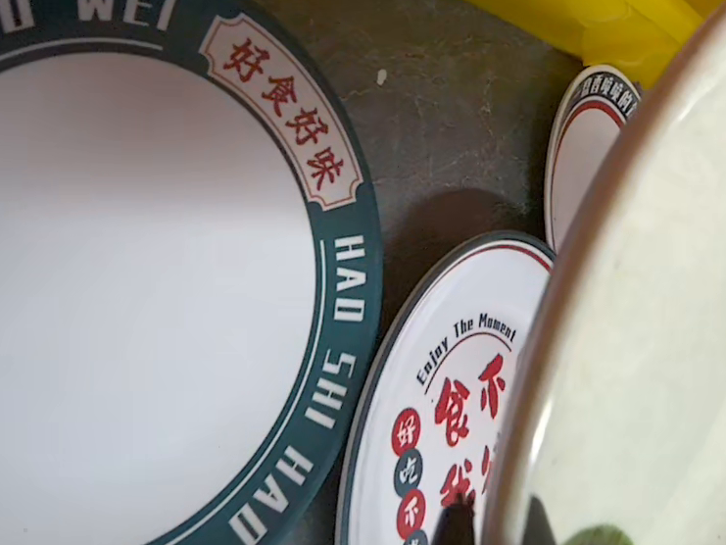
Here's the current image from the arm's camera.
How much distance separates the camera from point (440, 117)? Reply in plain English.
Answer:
Approximately 318 mm.
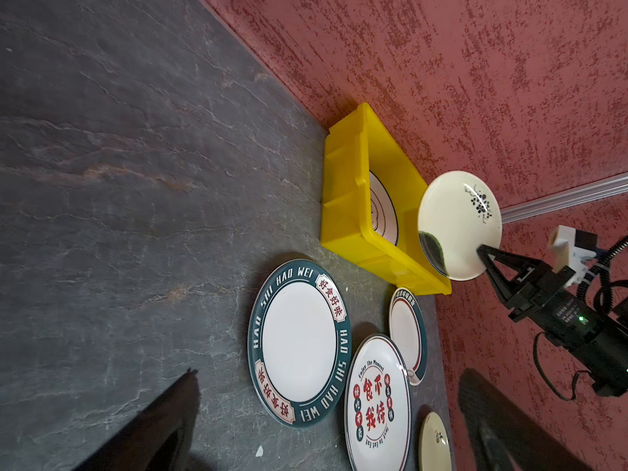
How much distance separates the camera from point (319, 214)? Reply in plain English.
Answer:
Approximately 444 mm.
